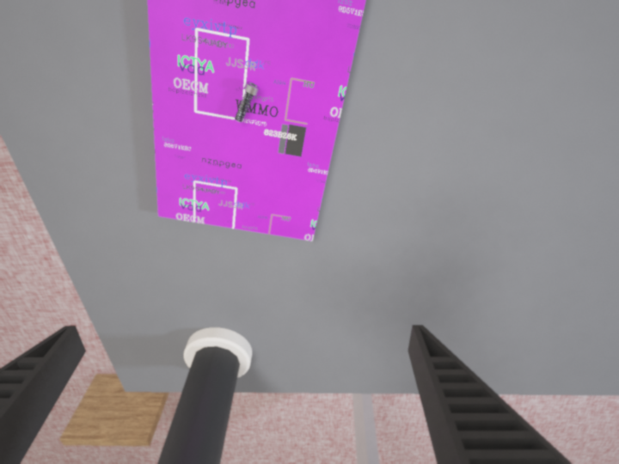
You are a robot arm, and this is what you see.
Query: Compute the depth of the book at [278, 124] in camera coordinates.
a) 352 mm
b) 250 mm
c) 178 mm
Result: a)
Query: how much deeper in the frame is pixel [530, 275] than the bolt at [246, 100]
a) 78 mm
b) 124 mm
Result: b)
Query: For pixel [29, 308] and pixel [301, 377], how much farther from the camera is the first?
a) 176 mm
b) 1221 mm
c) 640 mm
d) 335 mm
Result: b)
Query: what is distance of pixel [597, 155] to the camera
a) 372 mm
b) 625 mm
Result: a)
